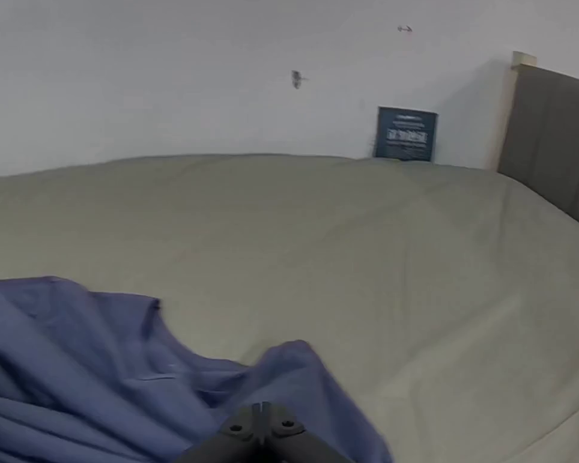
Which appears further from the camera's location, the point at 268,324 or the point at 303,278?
the point at 303,278

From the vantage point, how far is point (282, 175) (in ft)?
2.281

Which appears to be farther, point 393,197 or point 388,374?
point 393,197

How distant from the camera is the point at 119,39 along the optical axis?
699 millimetres

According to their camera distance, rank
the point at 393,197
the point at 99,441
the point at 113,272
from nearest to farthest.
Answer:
the point at 99,441 → the point at 113,272 → the point at 393,197

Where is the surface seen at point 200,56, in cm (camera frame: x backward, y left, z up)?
(-75.1, 20.6, 43.4)

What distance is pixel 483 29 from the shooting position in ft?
2.412

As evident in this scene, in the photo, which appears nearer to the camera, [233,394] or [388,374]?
[233,394]

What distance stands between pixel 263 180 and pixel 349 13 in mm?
481

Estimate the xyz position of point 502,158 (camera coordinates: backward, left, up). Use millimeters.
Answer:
(-808, -578, 206)

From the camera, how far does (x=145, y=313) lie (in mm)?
315

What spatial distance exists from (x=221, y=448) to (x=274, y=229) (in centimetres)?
42.6

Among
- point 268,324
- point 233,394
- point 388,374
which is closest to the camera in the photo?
point 233,394

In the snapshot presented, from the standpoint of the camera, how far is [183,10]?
0.688 m

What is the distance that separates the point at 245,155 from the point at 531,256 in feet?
2.104

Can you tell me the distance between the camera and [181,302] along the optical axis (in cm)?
35.4

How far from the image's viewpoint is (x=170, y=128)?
829 millimetres

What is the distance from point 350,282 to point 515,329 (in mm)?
206

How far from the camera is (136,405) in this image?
212 mm

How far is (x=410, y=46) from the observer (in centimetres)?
77.1

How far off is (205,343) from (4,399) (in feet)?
0.639

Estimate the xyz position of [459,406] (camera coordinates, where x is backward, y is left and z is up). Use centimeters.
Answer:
(-25.3, -15.4, -15.0)

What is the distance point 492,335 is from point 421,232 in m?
0.213
